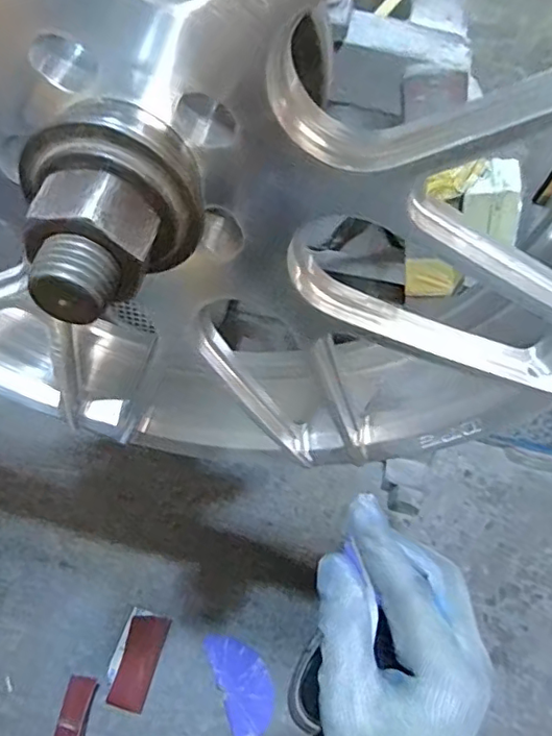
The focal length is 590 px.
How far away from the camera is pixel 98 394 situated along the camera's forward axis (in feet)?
1.600

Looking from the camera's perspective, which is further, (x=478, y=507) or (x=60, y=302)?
(x=478, y=507)

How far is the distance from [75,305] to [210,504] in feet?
2.259

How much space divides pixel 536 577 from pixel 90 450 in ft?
2.391

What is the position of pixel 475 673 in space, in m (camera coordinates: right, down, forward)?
(0.095, 0.147, 0.282)

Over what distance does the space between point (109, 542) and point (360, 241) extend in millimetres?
705

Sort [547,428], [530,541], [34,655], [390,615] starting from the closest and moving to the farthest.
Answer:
[390,615] < [34,655] < [530,541] < [547,428]

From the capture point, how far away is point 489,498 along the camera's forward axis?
0.997m

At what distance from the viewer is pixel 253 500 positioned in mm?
920

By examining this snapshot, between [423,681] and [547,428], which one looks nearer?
[423,681]

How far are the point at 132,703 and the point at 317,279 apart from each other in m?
0.664

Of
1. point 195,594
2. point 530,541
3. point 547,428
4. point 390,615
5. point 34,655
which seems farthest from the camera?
point 547,428

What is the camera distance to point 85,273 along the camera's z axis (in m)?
0.260

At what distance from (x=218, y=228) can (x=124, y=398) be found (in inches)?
8.14

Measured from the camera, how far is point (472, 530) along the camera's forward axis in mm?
963

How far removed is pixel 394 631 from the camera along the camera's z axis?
291 mm

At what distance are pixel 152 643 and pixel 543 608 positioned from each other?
588 mm

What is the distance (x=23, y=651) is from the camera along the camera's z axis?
745mm

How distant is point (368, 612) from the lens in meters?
0.305

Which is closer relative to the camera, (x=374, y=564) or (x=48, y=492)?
(x=374, y=564)

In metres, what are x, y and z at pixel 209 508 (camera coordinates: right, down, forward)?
(-0.105, 0.219, 0.905)

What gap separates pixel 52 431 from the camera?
2.958 ft

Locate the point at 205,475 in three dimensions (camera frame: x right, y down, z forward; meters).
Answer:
(-0.115, 0.174, 0.935)
